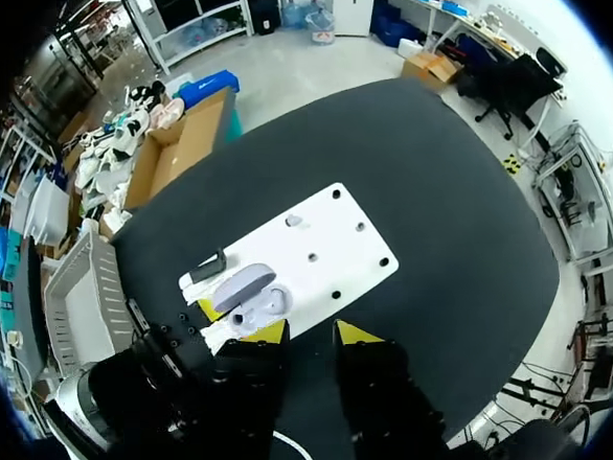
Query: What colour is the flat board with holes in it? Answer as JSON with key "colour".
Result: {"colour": "white"}
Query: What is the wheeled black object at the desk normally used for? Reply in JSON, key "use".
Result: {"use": "sitting"}
Query: Where along the depth axis is the case at [253, 293], counting from the camera? Reply in plain English.
Result: The depth is 13.9 cm.
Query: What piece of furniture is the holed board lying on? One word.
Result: table
